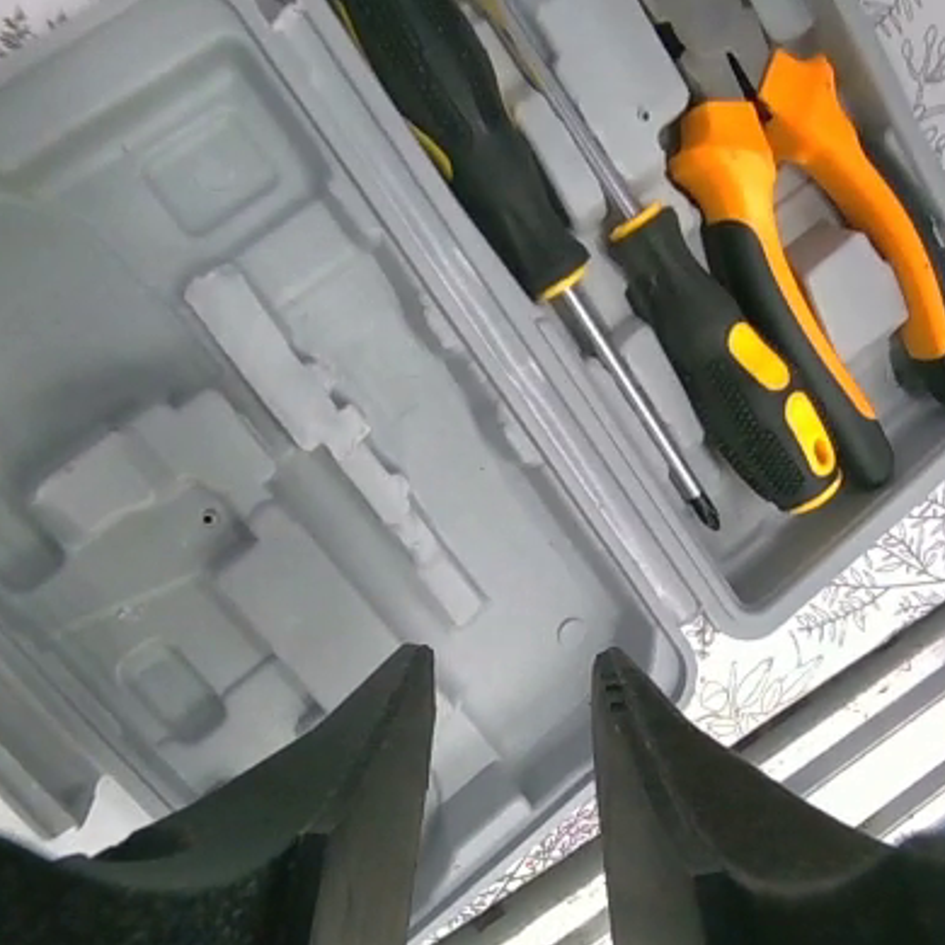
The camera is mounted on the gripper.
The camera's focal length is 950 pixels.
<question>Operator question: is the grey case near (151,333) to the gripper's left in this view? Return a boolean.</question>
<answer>True</answer>
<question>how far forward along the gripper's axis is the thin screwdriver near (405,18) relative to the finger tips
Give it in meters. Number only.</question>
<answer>0.127</answer>
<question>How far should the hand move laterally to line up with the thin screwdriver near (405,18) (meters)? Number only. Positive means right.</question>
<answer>-0.022</answer>
